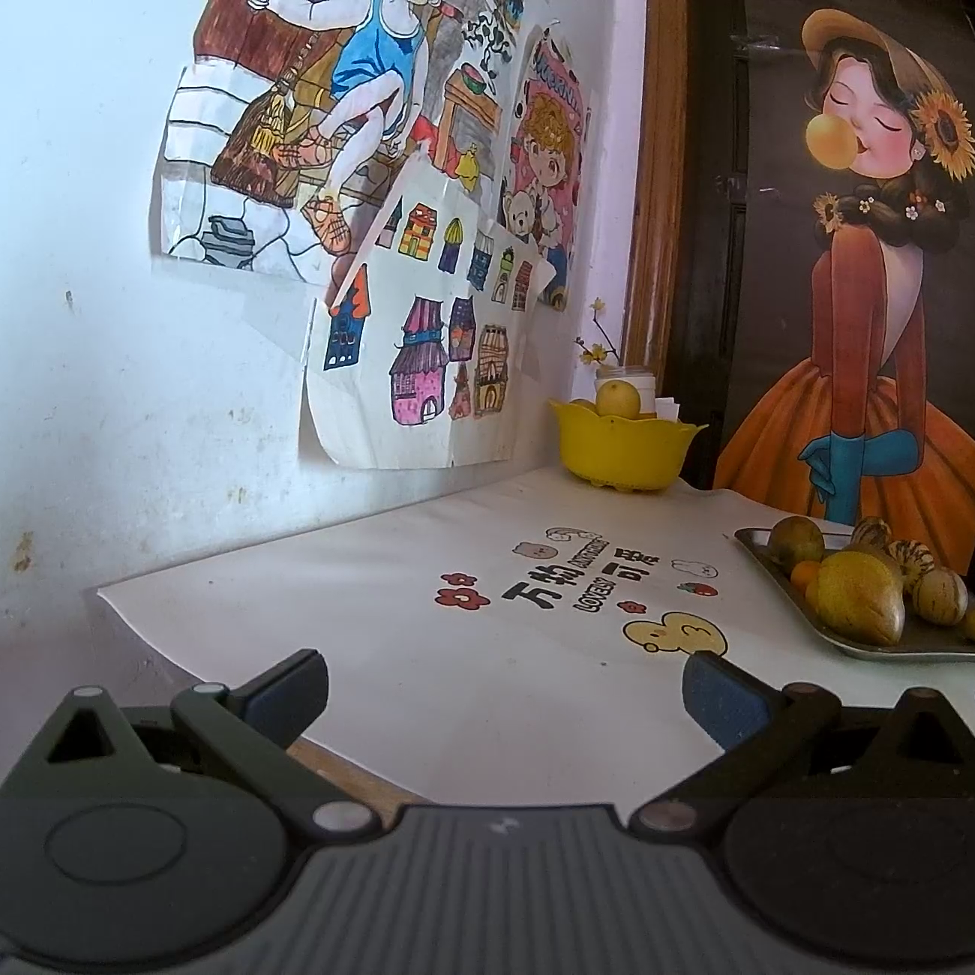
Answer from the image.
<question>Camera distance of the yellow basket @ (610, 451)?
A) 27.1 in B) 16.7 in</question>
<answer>A</answer>
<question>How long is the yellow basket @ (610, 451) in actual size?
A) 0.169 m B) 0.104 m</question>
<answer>A</answer>
